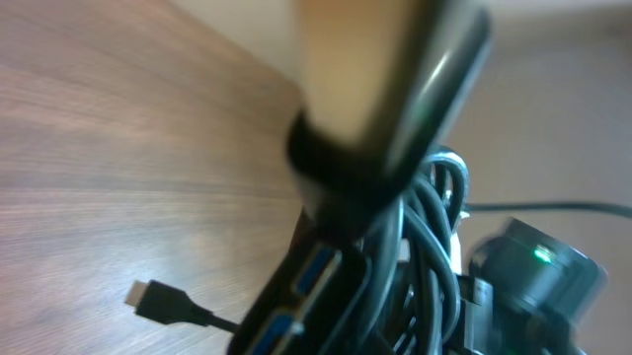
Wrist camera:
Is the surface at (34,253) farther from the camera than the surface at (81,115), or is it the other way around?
the surface at (81,115)
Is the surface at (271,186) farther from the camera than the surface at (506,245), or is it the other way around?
the surface at (271,186)
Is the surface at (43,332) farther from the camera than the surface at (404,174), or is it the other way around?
the surface at (43,332)
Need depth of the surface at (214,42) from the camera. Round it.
roughly 18 in
